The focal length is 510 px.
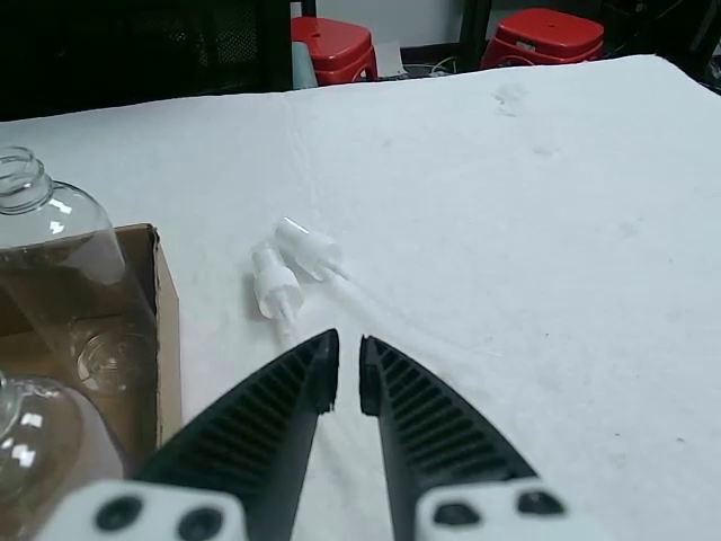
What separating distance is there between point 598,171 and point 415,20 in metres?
1.66

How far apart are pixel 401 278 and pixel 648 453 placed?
15.3cm

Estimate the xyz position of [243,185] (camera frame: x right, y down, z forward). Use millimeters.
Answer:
(-82, -58, 380)

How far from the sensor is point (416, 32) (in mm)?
1875

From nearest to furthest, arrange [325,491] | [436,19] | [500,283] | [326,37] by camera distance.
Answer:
[325,491]
[500,283]
[326,37]
[436,19]

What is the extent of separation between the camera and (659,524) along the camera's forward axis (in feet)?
0.71

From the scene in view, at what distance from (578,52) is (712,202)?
3.909ft

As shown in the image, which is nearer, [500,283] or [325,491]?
[325,491]

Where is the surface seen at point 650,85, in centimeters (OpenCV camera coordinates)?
(27.9, -16.8, 48.2)

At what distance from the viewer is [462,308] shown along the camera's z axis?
0.30m

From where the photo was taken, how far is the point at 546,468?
23.3 cm

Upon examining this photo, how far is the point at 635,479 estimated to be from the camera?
0.753ft

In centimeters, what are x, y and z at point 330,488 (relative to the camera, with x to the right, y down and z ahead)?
(-1.0, 9.9, 22.7)

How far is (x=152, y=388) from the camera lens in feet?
0.85

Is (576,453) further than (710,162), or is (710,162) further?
(710,162)

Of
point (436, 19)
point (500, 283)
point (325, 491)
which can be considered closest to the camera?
point (325, 491)

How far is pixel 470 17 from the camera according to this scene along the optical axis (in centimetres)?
163.4

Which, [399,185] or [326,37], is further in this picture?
[326,37]

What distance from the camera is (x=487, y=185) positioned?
0.38 m

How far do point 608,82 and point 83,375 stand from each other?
49.3 cm

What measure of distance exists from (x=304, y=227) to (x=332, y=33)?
118.1 cm

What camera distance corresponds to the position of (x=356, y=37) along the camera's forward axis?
1.35 m

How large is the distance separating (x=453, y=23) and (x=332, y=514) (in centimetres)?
198.3
